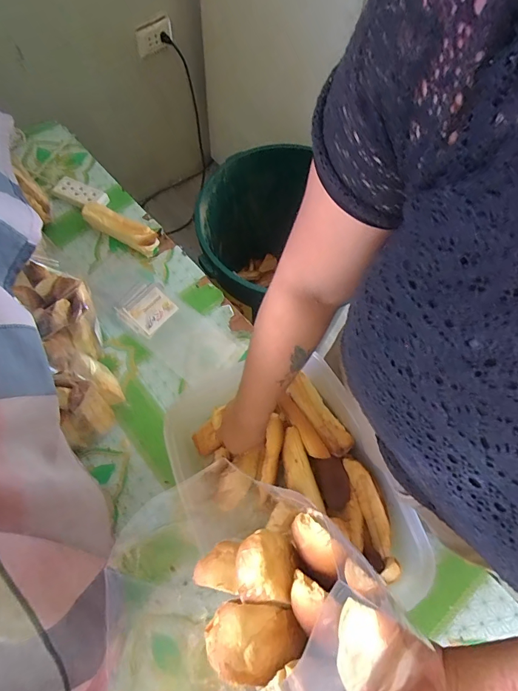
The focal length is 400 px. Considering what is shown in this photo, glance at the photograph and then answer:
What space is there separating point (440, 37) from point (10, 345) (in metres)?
0.415

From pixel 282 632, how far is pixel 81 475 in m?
0.300

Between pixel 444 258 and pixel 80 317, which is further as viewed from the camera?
pixel 80 317

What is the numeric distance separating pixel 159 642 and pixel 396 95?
63.5 cm

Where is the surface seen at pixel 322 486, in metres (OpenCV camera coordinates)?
(0.085, 0.187, 0.530)

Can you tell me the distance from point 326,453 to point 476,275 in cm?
40.8

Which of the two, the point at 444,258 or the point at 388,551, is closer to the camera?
the point at 444,258

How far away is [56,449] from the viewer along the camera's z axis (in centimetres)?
42.3

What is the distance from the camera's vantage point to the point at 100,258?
2.381 feet

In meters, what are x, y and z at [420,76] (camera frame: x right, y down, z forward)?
(0.068, -0.113, 0.168)

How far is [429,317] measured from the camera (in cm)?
19.4

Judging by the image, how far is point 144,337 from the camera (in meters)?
0.680

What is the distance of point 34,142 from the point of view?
0.804 metres

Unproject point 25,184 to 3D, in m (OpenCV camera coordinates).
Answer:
(-0.420, -0.290, 0.718)

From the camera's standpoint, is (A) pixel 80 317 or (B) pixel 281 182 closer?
(A) pixel 80 317

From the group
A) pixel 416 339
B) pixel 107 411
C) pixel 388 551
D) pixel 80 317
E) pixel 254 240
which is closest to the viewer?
pixel 416 339

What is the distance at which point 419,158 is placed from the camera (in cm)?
18.8

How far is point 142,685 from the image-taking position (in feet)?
1.657

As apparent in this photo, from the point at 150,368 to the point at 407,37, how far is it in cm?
58.3

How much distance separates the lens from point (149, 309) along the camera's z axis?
2.282 ft

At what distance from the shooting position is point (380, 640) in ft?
0.740

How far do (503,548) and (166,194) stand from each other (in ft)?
5.131

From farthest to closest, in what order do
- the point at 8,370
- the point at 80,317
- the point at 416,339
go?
the point at 80,317 → the point at 8,370 → the point at 416,339
